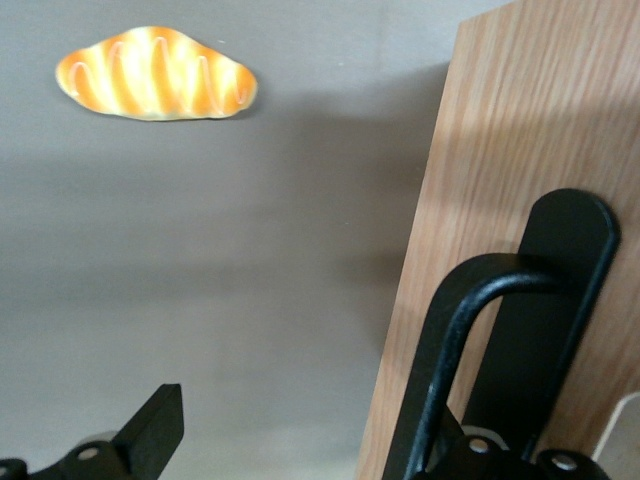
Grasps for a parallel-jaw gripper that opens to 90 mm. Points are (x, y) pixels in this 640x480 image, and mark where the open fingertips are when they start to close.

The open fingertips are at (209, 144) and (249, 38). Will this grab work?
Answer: No

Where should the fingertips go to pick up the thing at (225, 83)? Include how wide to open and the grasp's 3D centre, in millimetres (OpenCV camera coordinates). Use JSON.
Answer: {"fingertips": [[158, 12], [172, 133]], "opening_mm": 85, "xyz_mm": [-120, -129, 294]}

